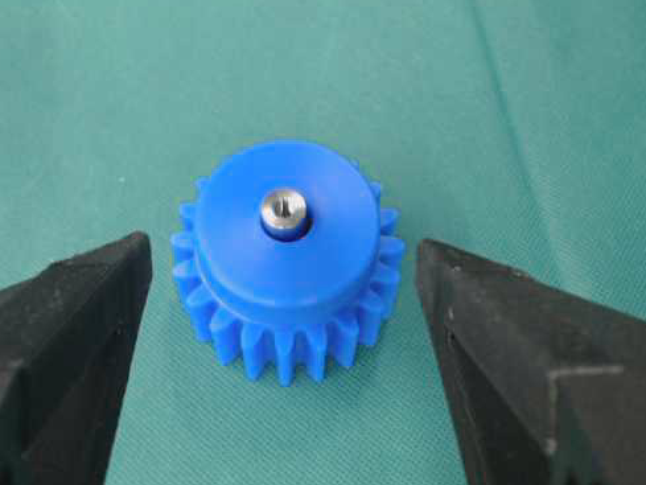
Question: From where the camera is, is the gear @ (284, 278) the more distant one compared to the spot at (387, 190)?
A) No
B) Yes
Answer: A

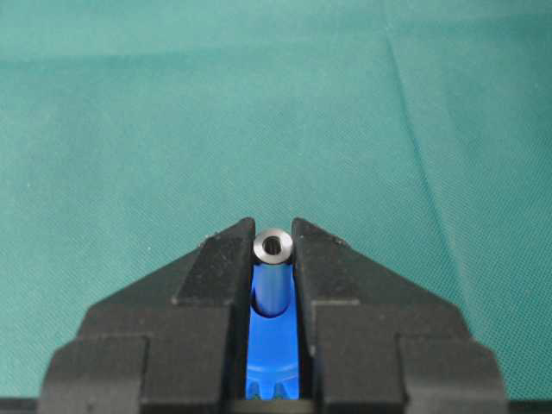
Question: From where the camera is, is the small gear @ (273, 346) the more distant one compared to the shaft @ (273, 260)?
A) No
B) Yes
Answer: B

